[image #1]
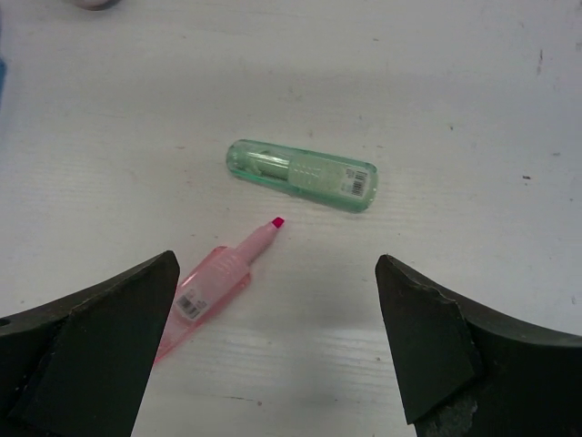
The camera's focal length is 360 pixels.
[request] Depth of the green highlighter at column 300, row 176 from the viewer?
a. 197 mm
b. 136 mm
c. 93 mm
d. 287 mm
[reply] a.
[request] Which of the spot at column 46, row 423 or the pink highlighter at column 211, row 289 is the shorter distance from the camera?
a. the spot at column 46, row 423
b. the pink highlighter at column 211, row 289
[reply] a.
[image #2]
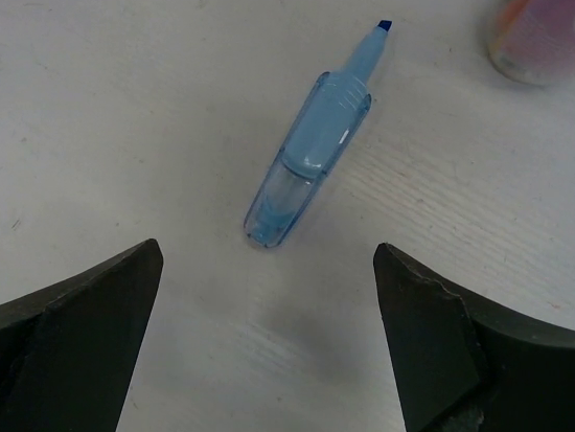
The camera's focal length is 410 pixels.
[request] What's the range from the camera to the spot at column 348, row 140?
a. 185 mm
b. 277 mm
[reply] a.
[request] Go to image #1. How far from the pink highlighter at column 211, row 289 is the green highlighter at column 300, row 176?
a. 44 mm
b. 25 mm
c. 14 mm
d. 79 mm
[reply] d.
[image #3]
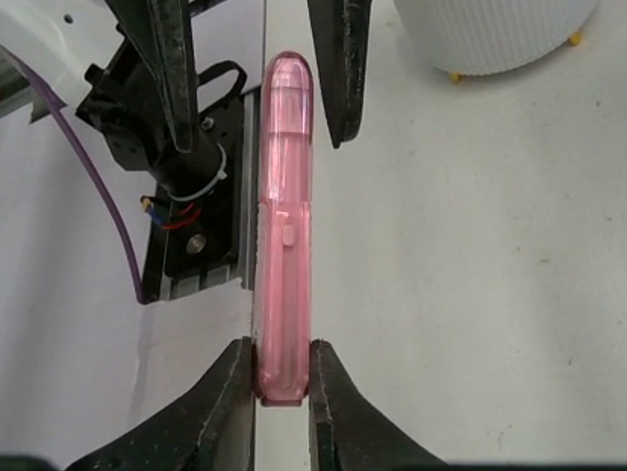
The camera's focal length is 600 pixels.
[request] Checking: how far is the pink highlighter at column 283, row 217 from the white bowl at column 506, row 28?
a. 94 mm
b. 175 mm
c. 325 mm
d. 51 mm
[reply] c.
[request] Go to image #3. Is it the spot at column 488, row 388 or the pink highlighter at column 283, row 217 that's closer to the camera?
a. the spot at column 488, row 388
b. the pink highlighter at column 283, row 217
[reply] b.
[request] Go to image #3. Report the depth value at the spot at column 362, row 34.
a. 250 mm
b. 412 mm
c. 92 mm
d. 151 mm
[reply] d.
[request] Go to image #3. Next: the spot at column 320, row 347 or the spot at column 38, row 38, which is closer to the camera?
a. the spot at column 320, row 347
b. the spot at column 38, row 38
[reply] a.
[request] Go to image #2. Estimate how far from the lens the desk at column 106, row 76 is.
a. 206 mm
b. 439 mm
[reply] a.
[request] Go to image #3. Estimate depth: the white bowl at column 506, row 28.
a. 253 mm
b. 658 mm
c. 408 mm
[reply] c.
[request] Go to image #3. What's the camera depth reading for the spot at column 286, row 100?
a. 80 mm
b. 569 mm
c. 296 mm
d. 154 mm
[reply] d.
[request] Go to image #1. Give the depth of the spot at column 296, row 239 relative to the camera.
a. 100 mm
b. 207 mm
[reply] b.
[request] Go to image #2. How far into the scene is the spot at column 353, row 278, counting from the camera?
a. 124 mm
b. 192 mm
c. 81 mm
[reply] b.
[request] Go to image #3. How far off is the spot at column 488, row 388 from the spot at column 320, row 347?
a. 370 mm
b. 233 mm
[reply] b.
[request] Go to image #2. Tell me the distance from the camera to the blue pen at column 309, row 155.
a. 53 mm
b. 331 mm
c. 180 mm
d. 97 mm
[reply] c.
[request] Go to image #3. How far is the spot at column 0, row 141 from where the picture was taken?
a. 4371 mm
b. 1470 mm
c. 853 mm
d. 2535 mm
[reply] c.
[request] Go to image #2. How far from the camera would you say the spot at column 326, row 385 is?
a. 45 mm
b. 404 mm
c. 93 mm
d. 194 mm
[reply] d.
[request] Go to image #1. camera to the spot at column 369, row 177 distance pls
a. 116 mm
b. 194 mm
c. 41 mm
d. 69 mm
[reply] b.
